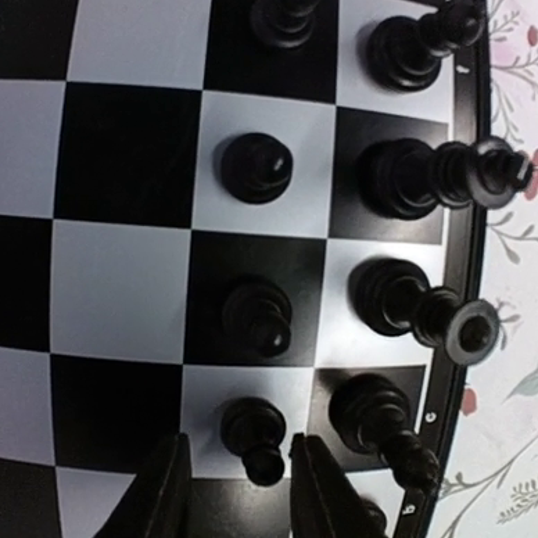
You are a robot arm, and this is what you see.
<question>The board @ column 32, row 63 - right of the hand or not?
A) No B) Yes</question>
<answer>A) No</answer>
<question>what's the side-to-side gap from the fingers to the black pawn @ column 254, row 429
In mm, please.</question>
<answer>Right by 3 millimetres</answer>
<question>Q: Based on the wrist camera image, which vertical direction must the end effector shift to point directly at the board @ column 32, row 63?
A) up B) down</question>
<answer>A) up</answer>
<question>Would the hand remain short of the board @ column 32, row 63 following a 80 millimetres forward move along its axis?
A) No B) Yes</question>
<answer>A) No</answer>
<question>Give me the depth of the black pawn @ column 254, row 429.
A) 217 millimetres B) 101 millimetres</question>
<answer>B) 101 millimetres</answer>
